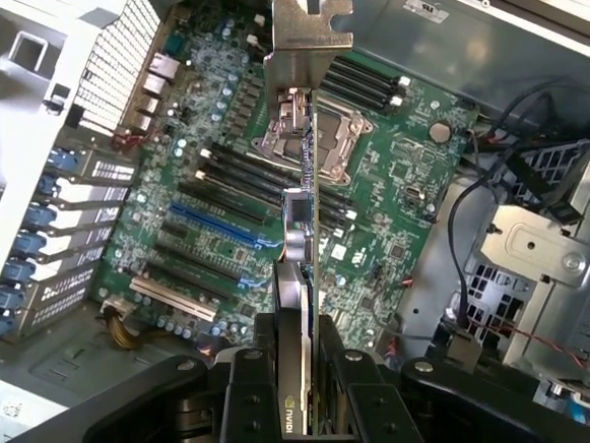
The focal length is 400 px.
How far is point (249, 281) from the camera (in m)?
0.389
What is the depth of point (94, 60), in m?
0.259
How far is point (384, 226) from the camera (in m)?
0.391
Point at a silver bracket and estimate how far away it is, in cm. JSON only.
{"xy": [525, 245], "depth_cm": 31.2}
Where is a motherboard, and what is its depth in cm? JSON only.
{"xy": [196, 245], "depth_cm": 39.0}
